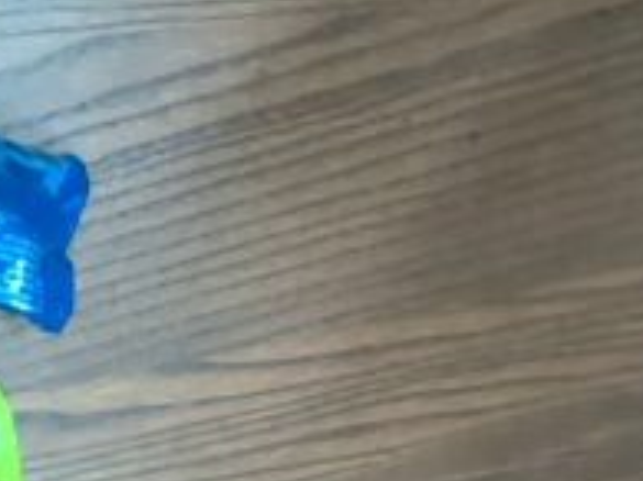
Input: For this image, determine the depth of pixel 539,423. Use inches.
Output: That's 18.7 in.
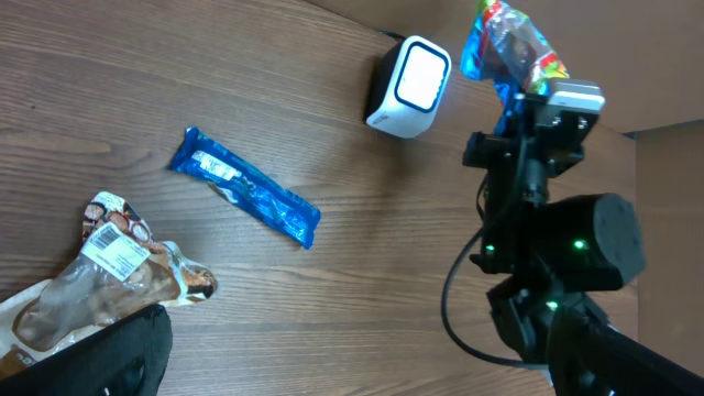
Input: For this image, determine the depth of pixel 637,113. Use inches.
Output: That's 31.1 in.
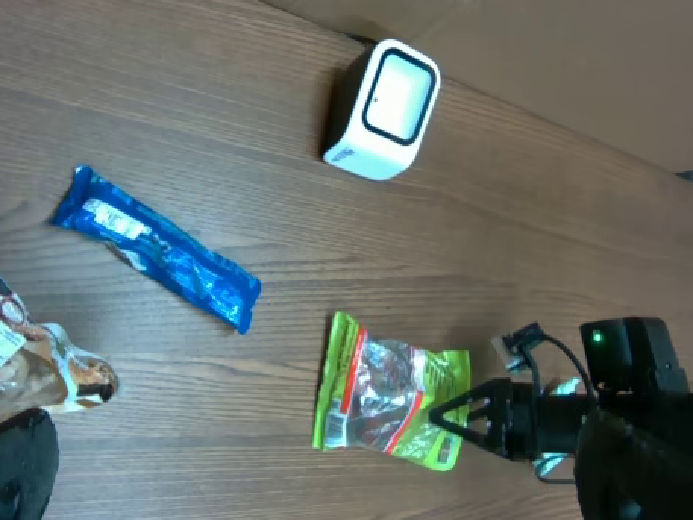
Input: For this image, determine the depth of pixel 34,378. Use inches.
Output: That's 13.2 in.
